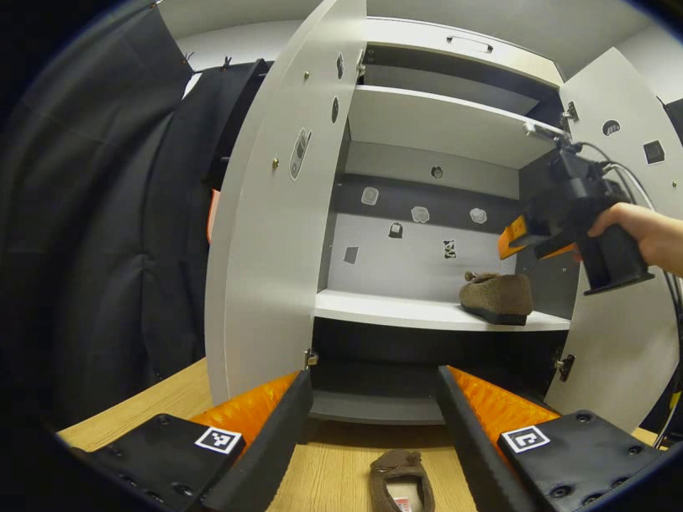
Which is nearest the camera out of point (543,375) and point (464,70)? Point (543,375).
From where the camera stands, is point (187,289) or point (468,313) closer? Point (468,313).
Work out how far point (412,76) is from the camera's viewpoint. 0.535 m.
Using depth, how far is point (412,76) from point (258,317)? 0.718 m.
